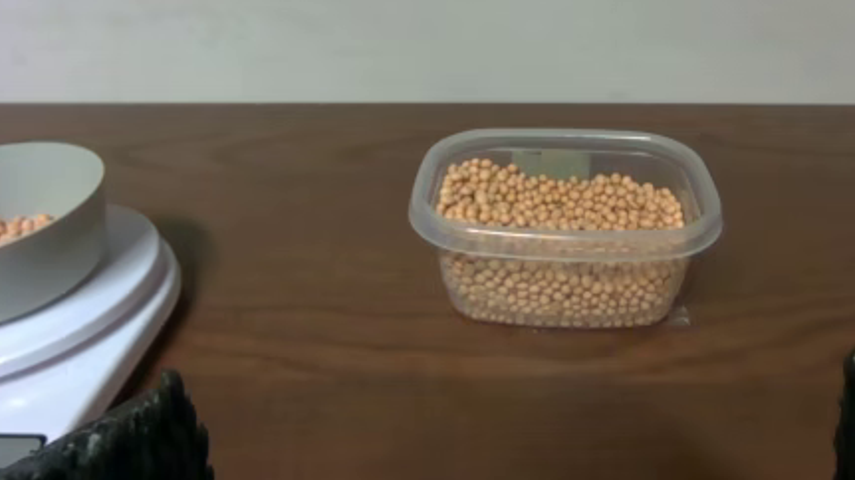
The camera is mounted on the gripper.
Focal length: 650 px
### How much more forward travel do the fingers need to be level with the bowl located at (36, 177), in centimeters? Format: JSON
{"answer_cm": 26}

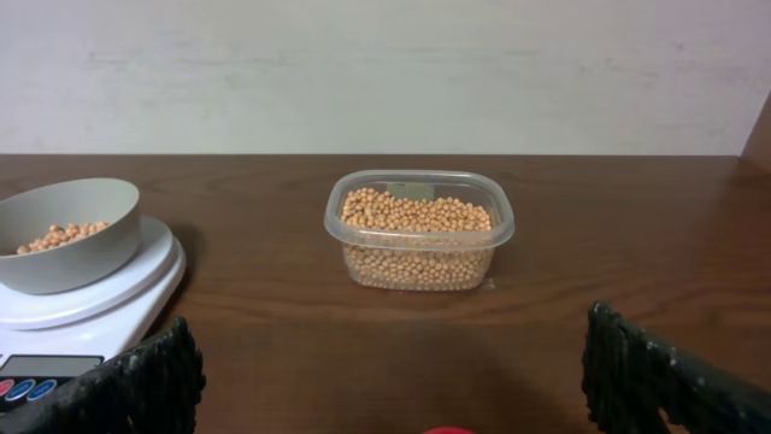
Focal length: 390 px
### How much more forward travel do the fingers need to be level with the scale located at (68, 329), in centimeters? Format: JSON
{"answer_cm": 15}

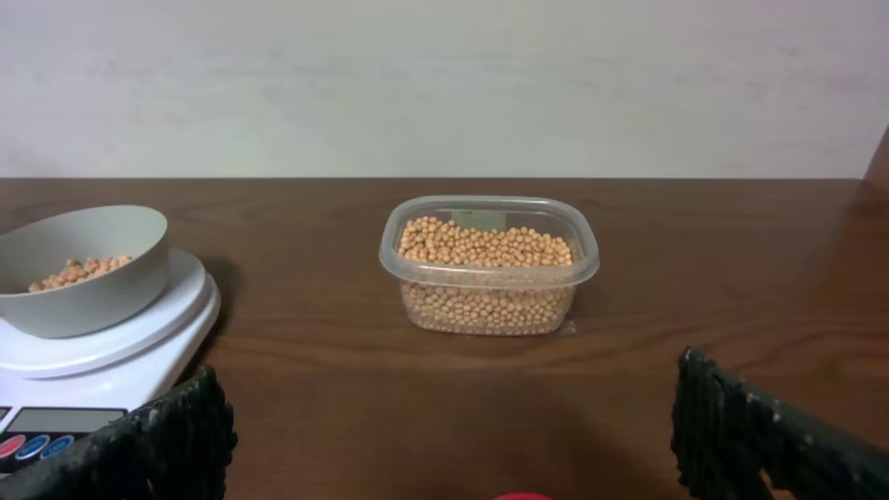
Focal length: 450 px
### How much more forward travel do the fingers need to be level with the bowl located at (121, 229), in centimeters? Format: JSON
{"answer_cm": 26}

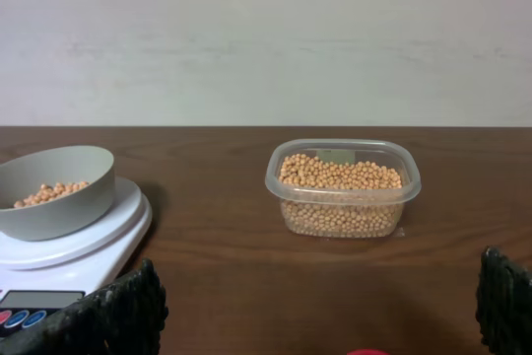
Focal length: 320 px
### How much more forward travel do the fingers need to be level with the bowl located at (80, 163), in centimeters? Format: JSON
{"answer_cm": 26}

